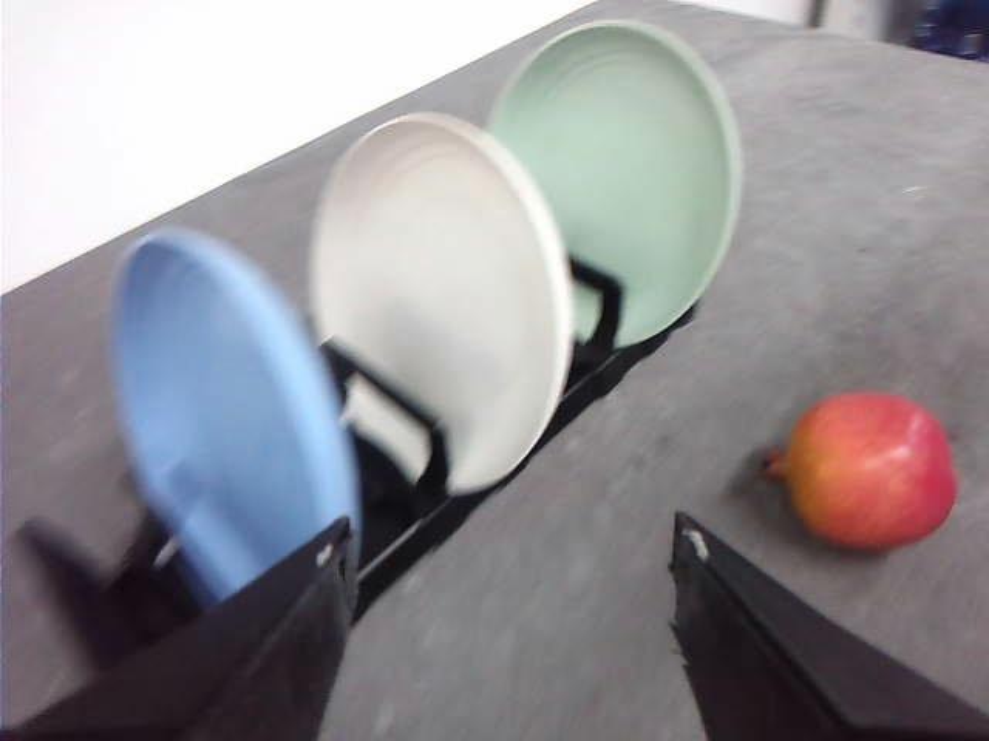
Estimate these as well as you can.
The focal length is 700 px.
i need the depth for the pomegranate
Report lengths in centimeters. Tell me briefly.
Looks like 33.8cm.
Could you tell me whether the pomegranate would fit into a gap 20cm wide?
yes
What distance separates the blue plate at <241, 454> from the camera? Report lengths in centimeters. Tell me briefly.
The depth is 36.9cm.
